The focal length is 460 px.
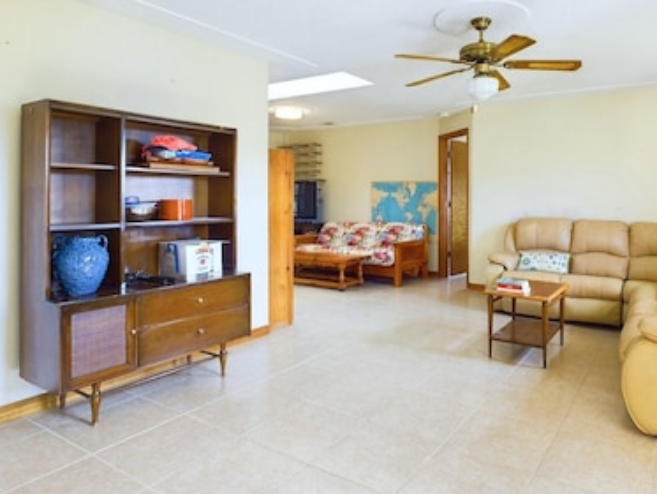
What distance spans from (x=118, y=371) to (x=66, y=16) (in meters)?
2.17

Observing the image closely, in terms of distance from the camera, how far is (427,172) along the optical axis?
7.10 meters

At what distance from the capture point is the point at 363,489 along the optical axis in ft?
7.09

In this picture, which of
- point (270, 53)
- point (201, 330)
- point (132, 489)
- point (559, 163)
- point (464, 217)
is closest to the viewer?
point (132, 489)

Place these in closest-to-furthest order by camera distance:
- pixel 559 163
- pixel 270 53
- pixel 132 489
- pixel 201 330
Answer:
pixel 132 489 → pixel 201 330 → pixel 270 53 → pixel 559 163

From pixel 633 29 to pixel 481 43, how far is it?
122 centimetres

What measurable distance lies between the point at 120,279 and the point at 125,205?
0.47m

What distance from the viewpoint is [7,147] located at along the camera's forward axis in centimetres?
297

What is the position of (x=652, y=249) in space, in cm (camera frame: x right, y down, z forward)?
(331, 4, 420)

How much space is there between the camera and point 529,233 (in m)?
4.99

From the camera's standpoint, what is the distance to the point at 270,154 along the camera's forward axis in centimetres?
452

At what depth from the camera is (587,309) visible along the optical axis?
13.7 feet

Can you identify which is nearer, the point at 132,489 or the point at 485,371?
the point at 132,489

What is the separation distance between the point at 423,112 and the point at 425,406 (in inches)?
184

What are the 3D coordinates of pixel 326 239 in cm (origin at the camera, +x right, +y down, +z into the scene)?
(5, -17, 764)

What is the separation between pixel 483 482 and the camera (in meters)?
2.12

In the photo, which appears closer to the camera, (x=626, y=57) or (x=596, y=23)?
(x=596, y=23)

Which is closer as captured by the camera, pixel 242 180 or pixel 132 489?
pixel 132 489

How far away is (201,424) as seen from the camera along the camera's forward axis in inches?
115

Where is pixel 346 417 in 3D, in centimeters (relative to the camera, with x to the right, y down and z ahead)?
(14, 96, 284)

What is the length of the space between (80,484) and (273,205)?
104 inches

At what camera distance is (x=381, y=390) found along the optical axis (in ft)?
10.4

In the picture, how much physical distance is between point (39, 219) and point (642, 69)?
477 centimetres
